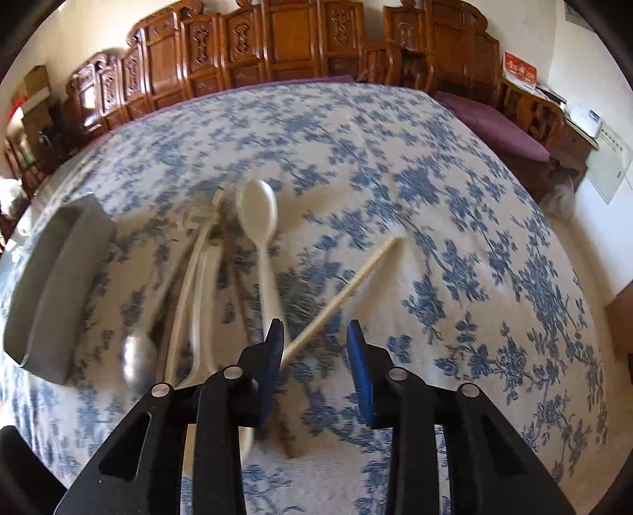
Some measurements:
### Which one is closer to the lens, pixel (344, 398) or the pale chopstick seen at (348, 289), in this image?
Pixel (344, 398)

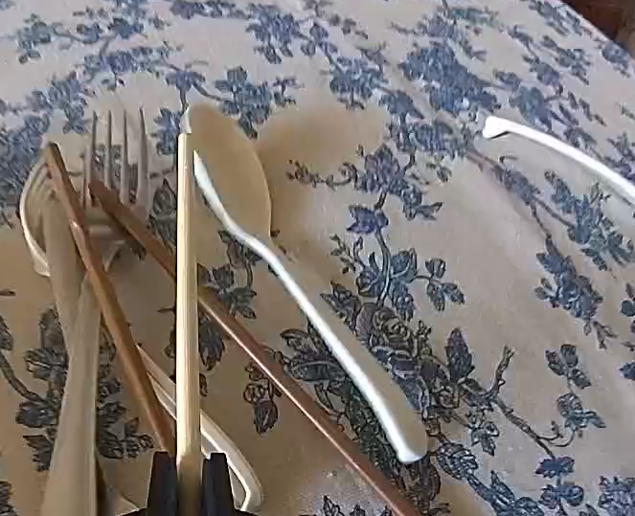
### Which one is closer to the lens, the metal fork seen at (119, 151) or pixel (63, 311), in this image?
Pixel (63, 311)

